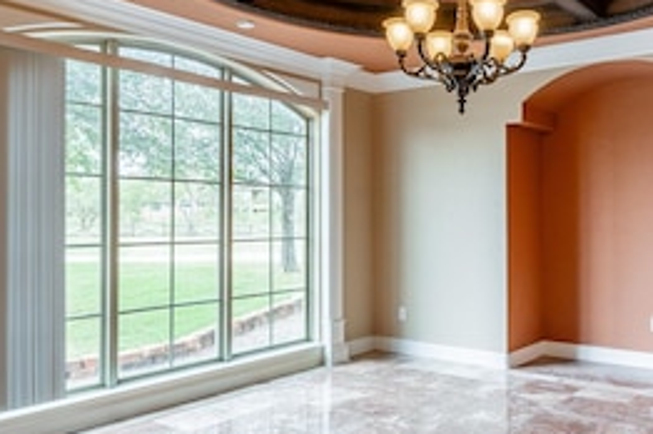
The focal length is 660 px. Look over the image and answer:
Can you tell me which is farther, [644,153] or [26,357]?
[644,153]

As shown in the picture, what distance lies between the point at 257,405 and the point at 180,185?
5.69 feet

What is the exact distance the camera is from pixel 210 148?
17.9ft

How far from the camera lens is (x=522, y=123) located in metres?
5.59

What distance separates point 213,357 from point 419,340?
6.51ft

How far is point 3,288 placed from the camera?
4.43 m

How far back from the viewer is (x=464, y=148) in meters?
5.95

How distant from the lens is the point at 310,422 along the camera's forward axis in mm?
4488

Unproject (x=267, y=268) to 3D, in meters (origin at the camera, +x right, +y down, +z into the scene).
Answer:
(-0.44, 0.44, 5.96)

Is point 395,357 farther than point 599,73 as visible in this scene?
Yes

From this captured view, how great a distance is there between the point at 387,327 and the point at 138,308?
255cm

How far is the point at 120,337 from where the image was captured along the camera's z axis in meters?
4.95

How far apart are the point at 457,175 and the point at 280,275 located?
1844 millimetres

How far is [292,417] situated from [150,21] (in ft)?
9.53

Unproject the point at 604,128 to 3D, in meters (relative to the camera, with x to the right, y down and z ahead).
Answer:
(2.60, -0.82, 5.71)

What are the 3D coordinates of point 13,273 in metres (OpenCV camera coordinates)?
(-1.82, 0.34, 4.46)

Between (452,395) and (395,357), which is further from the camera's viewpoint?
(395,357)

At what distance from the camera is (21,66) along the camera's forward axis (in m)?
4.45

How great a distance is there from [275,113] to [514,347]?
3007 millimetres

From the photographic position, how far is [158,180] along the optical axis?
16.9 feet

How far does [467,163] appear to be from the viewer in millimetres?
5933
